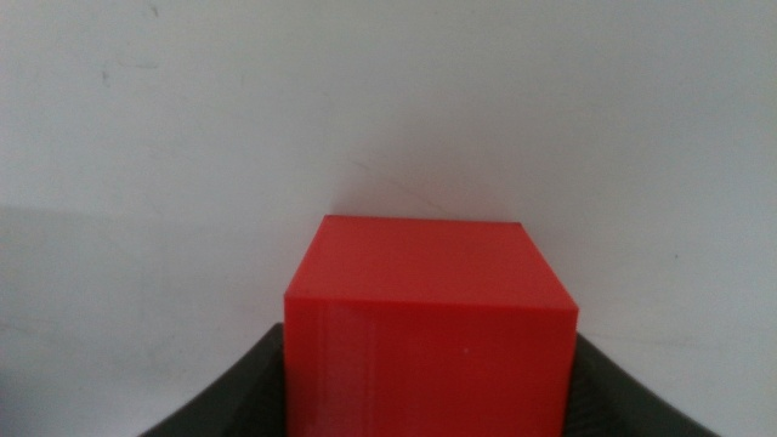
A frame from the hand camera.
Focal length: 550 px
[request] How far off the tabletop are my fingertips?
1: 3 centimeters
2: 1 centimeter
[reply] 1: 3 centimeters
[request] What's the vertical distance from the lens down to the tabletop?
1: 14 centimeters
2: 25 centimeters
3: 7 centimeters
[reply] 1: 14 centimeters
